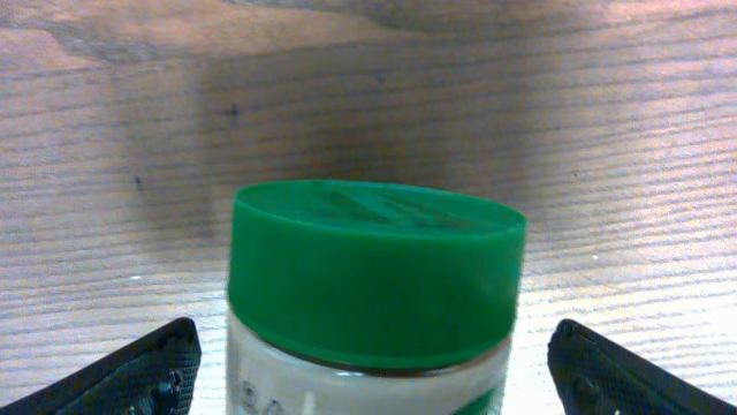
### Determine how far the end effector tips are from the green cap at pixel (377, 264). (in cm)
3.6

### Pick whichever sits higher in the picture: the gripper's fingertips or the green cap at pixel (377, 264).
the green cap at pixel (377, 264)

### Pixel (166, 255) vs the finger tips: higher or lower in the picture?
higher

